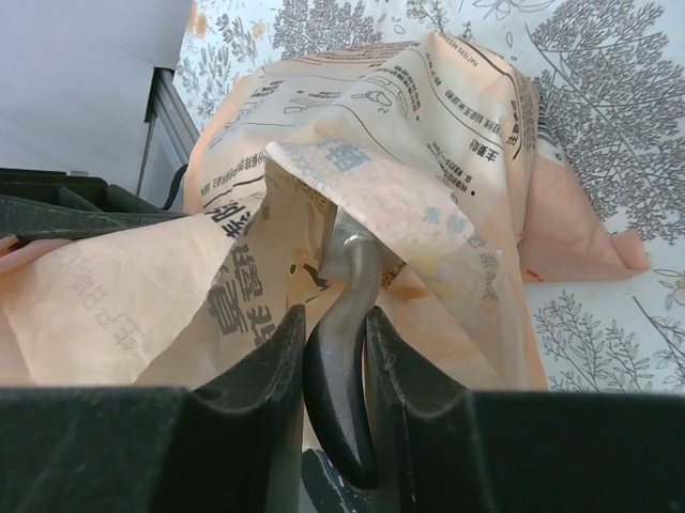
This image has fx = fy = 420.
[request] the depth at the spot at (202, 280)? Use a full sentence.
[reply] In camera coordinates, the spot at (202, 280) has a depth of 5.0 in.
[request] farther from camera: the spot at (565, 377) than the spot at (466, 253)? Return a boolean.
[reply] true
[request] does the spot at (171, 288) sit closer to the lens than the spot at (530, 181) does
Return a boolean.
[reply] true
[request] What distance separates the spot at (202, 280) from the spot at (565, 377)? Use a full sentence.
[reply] From the spot at (202, 280) to the spot at (565, 377) it is 8.1 in.
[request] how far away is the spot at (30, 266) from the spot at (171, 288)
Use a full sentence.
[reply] The real-world distance between the spot at (171, 288) and the spot at (30, 266) is approximately 2.2 in.
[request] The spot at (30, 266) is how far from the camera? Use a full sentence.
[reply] Relative to the camera, the spot at (30, 266) sits at a depth of 5.6 in.
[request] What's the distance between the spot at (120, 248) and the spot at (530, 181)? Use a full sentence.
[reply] The vector from the spot at (120, 248) to the spot at (530, 181) has a length of 6.7 in.
